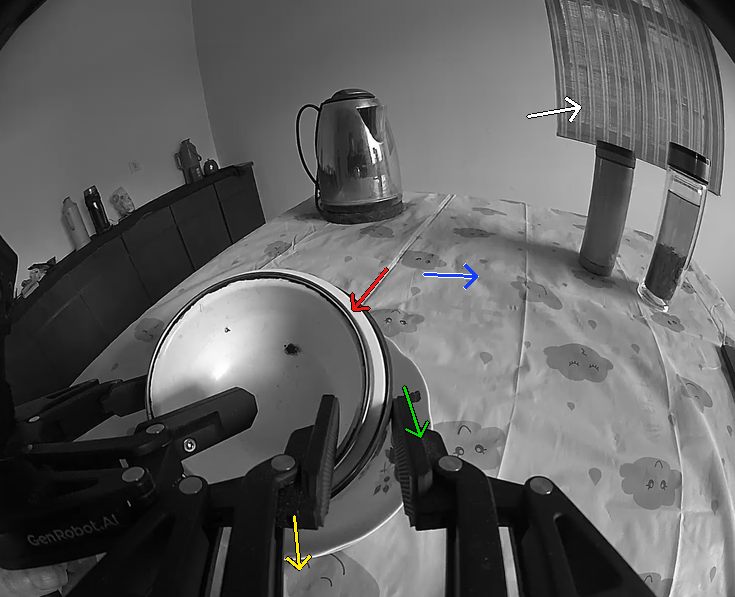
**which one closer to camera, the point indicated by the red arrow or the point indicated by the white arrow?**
The point indicated by the red arrow

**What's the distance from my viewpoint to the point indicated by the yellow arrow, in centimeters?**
12.0 cm

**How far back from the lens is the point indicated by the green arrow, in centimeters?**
8.9 cm

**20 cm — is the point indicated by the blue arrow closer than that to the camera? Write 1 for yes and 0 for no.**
0

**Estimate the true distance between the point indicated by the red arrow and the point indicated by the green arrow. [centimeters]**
6.8 cm

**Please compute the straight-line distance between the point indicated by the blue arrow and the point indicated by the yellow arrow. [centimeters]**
33.9 cm

